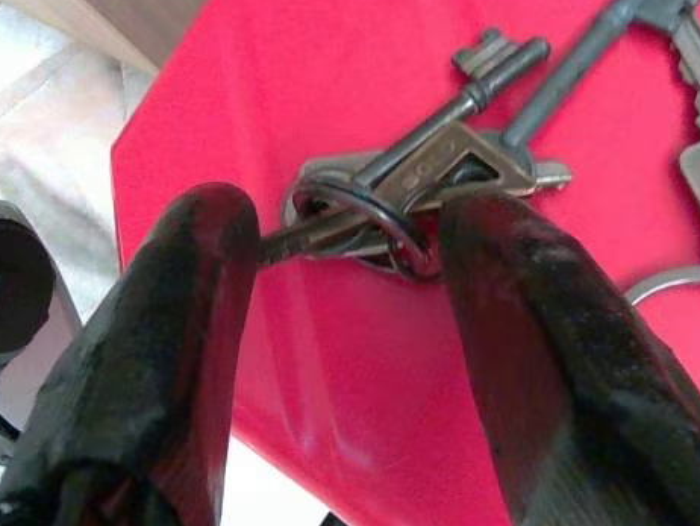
1. How far away from the viewer does pixel x=17, y=156 sit? Give it in cm. Digits only.
73.4
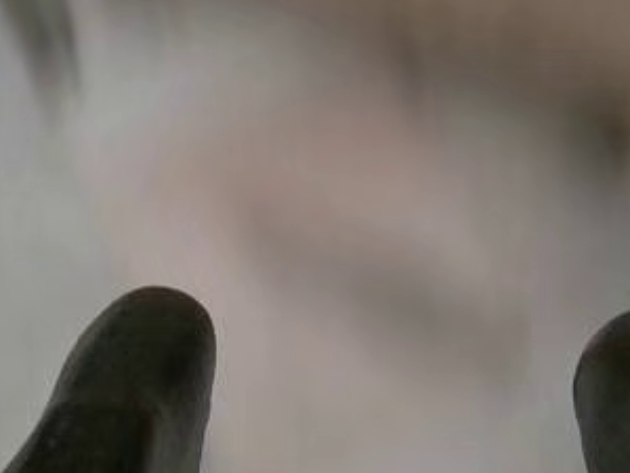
2. How far away from the viewer does pixel x=414, y=181 sit? Give it in cm. Digits only.
75.1
